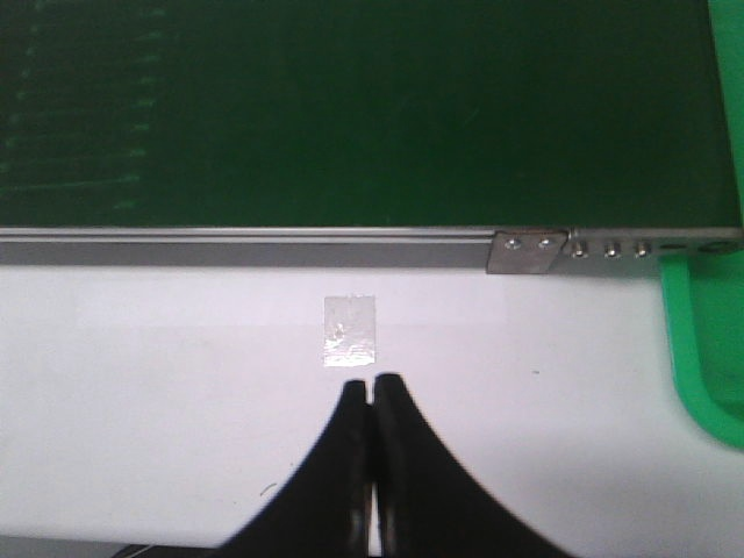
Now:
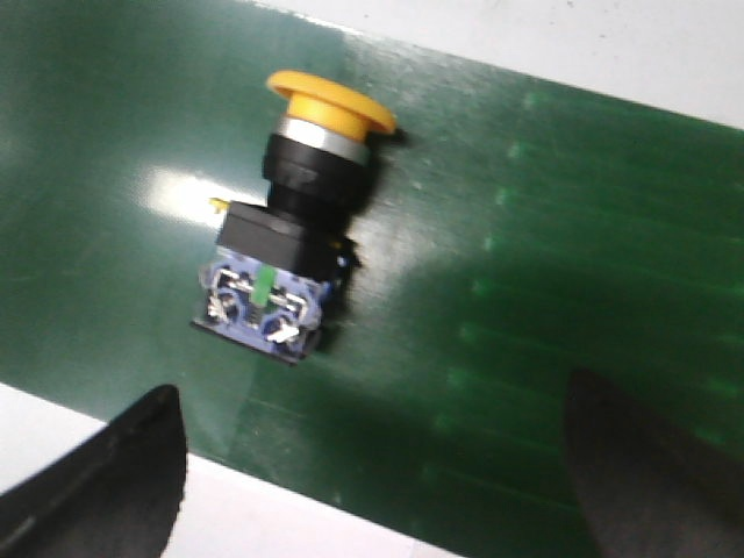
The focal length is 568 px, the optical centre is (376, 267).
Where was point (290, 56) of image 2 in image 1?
out of view
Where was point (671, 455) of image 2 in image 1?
on the gripper
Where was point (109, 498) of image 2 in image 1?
on the gripper
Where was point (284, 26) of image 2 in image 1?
out of view
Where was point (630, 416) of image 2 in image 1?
on the gripper
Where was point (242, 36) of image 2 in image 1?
out of view
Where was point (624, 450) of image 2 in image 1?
on the gripper
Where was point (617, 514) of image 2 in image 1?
on the gripper
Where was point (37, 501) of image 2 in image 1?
on the gripper
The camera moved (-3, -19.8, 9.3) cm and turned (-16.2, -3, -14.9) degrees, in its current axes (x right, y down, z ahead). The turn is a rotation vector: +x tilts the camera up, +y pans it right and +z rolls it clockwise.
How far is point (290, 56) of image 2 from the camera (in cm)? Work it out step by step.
Same point in image 1: out of view, so can't triangulate
Depth ≈ 17.9 cm
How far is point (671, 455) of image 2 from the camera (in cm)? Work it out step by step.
Same point in image 1: it moves with the camera, so can't triangulate
Depth ≈ 8.3 cm
